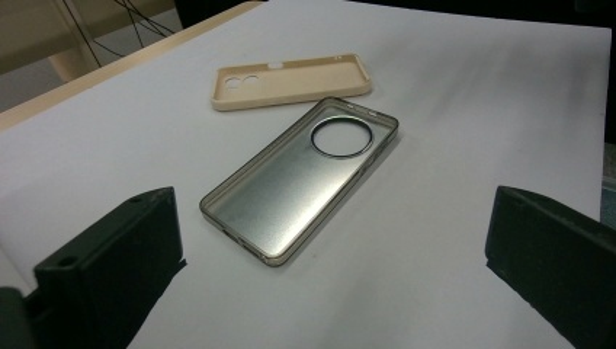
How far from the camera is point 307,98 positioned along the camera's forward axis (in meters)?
0.327

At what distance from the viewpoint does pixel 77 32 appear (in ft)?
4.549

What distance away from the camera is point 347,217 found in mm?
223

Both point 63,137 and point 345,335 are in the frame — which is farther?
point 63,137

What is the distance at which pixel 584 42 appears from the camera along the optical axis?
1.284ft

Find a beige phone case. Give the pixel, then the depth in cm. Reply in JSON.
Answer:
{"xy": [291, 80], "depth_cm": 36.3}

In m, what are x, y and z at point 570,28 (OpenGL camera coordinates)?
(0.355, 0.198, -0.424)

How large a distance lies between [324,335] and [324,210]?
85 millimetres

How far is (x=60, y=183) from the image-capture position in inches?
10.38

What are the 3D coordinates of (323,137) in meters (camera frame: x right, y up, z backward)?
(0.014, 0.034, -0.288)

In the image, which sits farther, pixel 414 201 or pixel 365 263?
pixel 414 201

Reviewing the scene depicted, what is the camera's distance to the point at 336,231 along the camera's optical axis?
0.704 ft

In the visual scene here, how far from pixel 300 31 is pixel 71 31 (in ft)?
4.684

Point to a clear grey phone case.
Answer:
(301,175)

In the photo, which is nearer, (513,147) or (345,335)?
(345,335)

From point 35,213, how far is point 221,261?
0.162m

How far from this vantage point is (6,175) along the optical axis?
0.905 feet

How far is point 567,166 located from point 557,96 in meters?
0.109

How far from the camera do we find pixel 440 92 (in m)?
0.329
